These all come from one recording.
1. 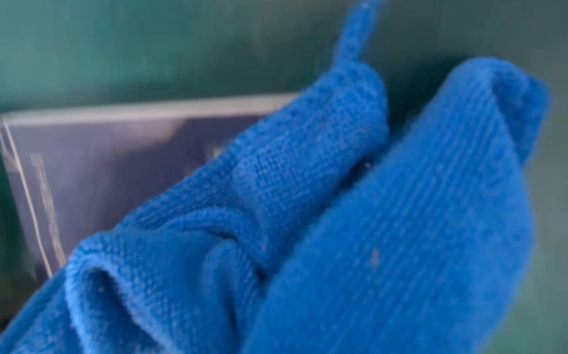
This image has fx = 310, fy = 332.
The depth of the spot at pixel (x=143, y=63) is 9 cm.
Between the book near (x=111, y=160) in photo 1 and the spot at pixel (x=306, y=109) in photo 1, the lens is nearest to the spot at pixel (x=306, y=109) in photo 1.
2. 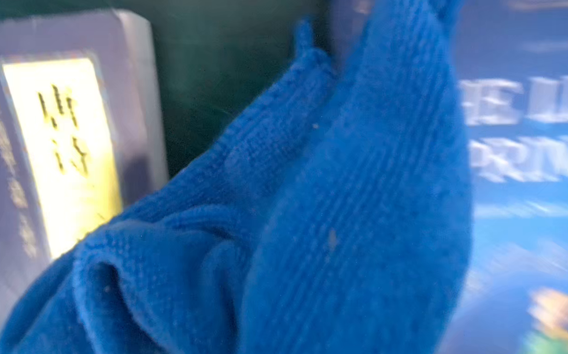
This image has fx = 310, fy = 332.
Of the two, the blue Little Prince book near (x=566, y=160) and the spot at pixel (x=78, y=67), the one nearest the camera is the spot at pixel (x=78, y=67).
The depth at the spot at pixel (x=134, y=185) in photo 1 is 10 cm.
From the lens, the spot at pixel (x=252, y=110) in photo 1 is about 9 cm away.
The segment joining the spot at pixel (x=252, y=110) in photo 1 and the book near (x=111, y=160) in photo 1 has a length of 5 cm.
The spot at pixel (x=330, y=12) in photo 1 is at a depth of 8 cm.
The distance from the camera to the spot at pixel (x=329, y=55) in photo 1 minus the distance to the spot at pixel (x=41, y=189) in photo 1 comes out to -2 cm.
